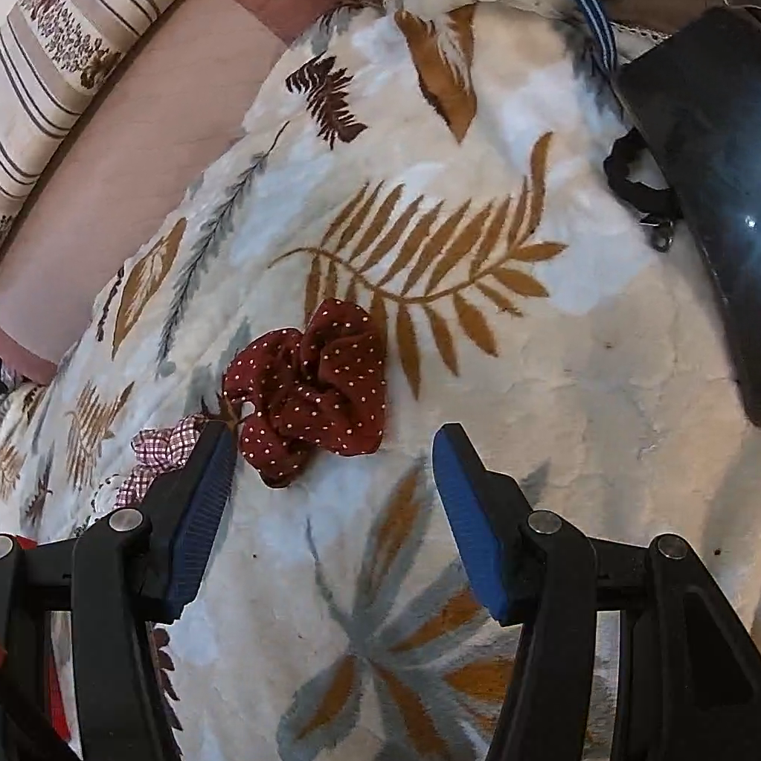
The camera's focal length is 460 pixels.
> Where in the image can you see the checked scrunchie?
[162, 454]
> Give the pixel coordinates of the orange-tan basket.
I can't tell, because I don't see any orange-tan basket.
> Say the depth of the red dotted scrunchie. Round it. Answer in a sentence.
That's 19 cm.
